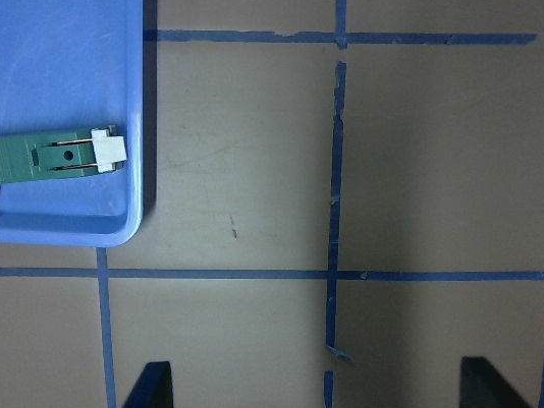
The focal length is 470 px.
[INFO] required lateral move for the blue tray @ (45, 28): left
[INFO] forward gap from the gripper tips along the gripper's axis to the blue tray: 303 millimeters
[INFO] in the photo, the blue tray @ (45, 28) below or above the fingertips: above
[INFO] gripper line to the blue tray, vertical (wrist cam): 186 millimeters up
